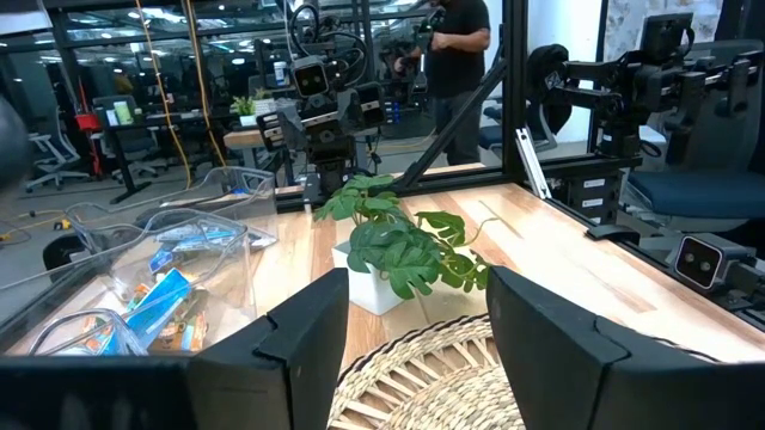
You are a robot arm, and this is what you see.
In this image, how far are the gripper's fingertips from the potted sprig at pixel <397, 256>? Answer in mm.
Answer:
222
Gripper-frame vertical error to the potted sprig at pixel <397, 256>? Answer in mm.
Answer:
87 down
